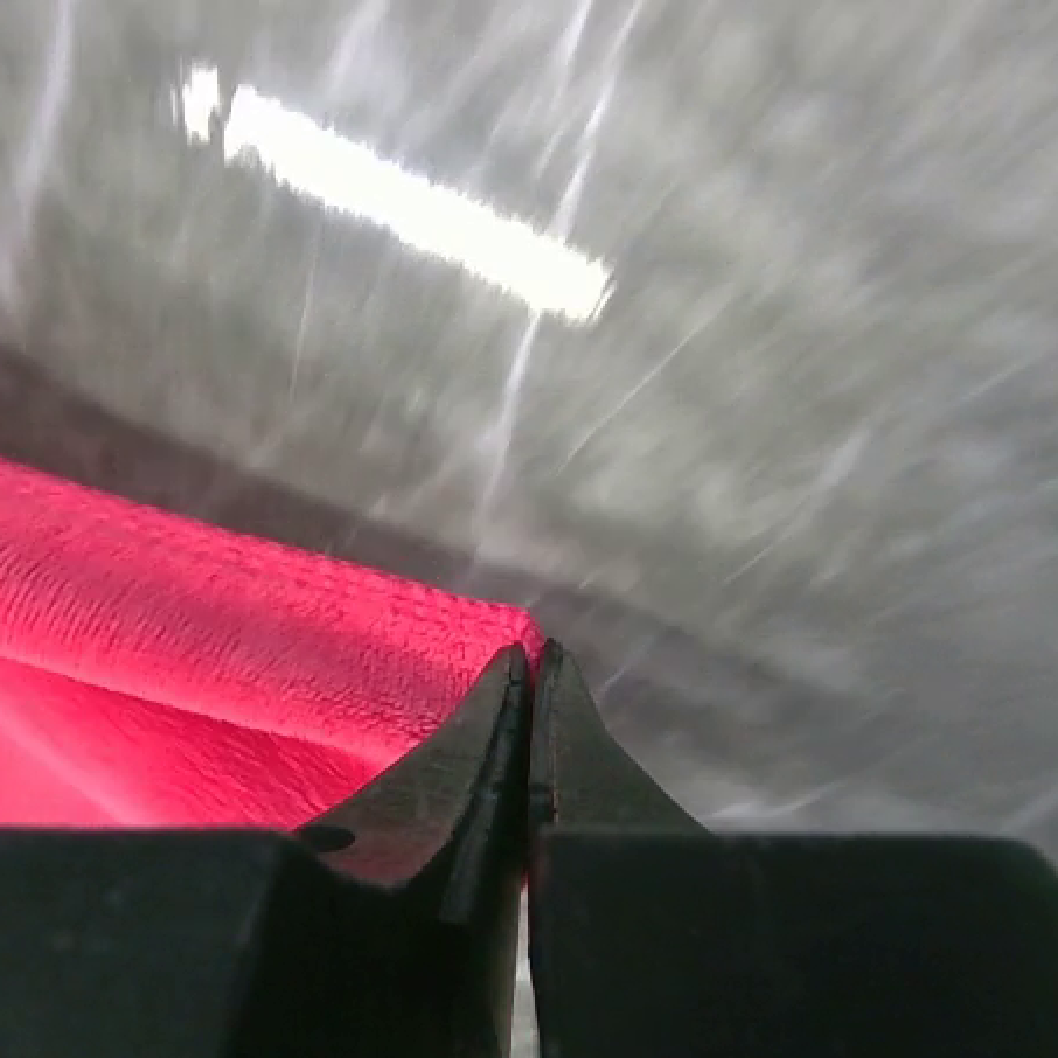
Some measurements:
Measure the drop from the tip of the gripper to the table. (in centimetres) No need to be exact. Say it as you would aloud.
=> Four centimetres
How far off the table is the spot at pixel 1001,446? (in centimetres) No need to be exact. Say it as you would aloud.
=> Zero centimetres
